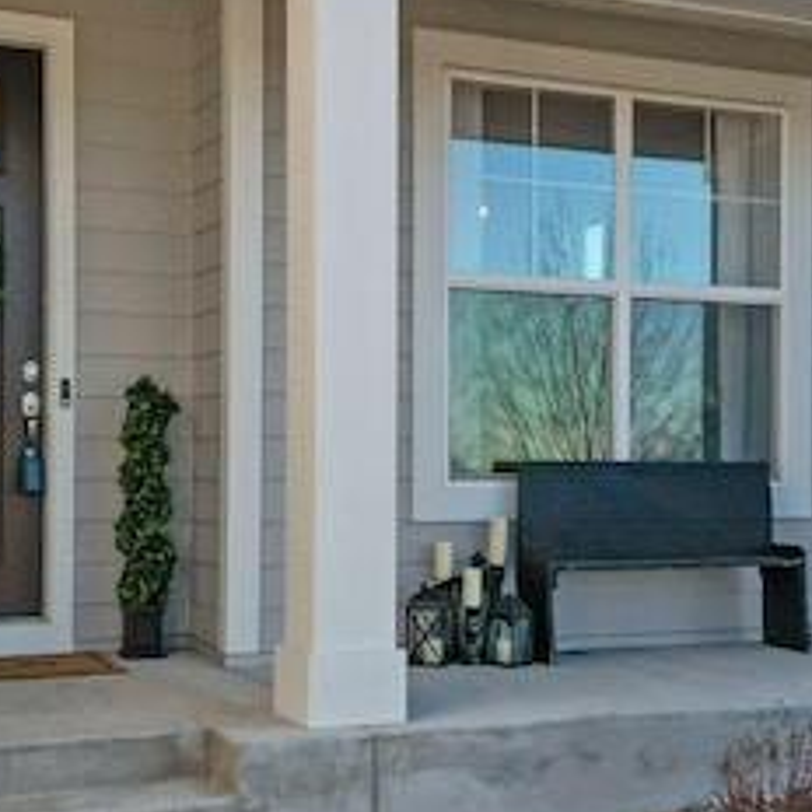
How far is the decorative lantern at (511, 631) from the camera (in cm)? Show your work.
Edge pixels: (510, 594), (510, 667)
Physical size ≈ 25.8 cm
Size in pixels = 667 − 594 = 73 px
Focal length ≈ 1540 px
Distance from the camera = focal length × physical size / size in pixels = 1540 × 25.8 / 73 = 544.3 cm
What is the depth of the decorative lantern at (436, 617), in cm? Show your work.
Edge pixels: (433, 581), (433, 667)
Physical size ≈ 30.1 cm
Size in pixels = 667 − 581 = 86 px
Distance from the camera = focal length × physical size / size in pixels = 1540 × 30.1 / 86 = 539.0 cm
